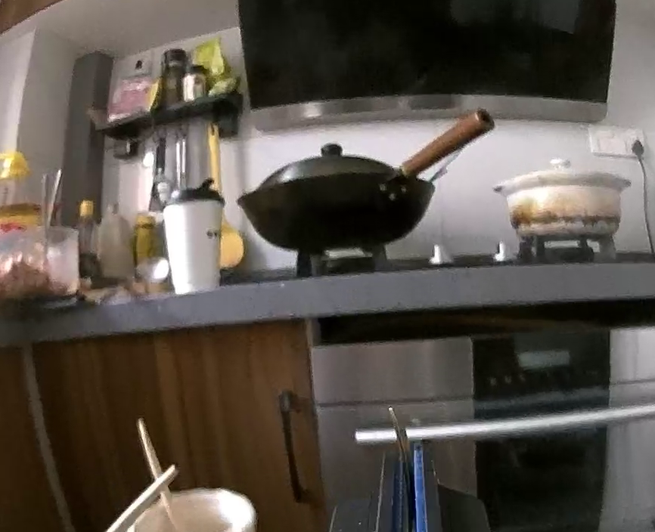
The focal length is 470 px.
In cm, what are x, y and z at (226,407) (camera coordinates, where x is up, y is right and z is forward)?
(-18.2, -13.8, 59.1)

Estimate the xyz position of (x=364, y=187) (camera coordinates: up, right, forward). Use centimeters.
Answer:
(12.3, 5.6, 72.6)

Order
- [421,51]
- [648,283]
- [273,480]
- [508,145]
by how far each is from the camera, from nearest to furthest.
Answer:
[648,283]
[273,480]
[421,51]
[508,145]

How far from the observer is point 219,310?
1.866 ft

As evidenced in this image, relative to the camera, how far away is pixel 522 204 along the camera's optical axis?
0.814 metres

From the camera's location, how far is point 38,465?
0.611 metres

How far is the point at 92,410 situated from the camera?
24.68 inches

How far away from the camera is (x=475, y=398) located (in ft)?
1.797

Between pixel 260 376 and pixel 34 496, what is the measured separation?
455 millimetres

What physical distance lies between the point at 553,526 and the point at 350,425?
0.328 m

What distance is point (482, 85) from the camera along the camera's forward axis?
1039mm

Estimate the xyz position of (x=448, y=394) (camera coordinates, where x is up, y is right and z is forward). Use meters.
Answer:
(-0.159, 0.150, 0.553)

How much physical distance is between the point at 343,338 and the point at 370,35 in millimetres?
766

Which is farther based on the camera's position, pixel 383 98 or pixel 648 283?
pixel 383 98

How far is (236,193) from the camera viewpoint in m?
1.194

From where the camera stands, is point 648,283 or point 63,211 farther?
point 63,211

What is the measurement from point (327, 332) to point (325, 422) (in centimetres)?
11.9

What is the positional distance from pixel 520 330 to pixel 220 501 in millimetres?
432

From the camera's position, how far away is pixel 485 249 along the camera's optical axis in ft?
3.640

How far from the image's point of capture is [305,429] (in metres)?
0.574

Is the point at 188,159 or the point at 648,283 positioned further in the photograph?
the point at 188,159

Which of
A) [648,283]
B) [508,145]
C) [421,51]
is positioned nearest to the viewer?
[648,283]

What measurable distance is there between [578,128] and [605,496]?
94.9 centimetres
